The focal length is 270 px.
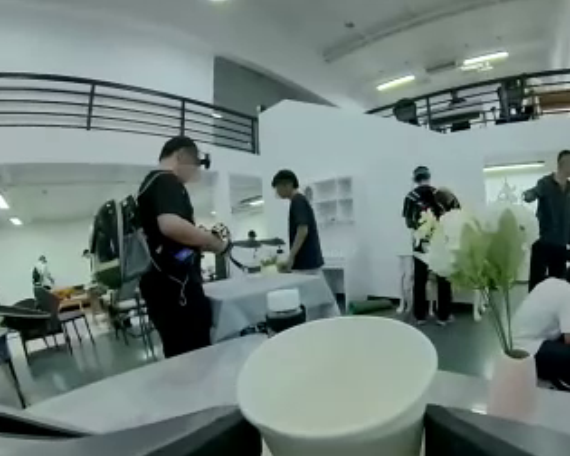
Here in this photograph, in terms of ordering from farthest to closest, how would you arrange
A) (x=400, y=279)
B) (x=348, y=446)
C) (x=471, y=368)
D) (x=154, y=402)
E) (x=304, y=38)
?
(x=304, y=38) > (x=400, y=279) > (x=471, y=368) > (x=154, y=402) > (x=348, y=446)

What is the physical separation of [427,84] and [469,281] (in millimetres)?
6130

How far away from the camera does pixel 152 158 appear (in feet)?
13.454

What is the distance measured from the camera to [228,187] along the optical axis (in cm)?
481.9

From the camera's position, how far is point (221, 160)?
4.806 metres

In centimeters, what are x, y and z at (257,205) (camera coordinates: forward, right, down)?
(514.8, -50.2, -41.9)

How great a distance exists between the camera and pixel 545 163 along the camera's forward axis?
3.340m

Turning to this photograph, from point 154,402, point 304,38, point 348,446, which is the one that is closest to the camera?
point 348,446

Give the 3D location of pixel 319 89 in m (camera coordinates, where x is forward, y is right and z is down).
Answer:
(6.242, 0.711, -3.272)

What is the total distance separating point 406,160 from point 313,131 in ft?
5.233

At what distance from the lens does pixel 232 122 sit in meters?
5.047

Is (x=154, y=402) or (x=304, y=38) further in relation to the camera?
(x=304, y=38)

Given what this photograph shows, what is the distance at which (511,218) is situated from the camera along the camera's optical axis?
205 mm

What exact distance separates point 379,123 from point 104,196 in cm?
440.5

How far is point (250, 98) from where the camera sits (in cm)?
549.4

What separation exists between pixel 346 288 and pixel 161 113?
3.982m

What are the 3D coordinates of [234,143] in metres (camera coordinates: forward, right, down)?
(5.169, -0.955, -1.564)

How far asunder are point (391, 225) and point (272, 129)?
279.1 centimetres

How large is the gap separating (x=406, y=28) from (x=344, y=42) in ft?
4.553

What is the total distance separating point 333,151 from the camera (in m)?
4.071

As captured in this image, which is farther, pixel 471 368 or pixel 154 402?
pixel 471 368

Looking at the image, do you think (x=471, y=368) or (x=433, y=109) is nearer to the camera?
(x=471, y=368)

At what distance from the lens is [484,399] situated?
0.296 meters
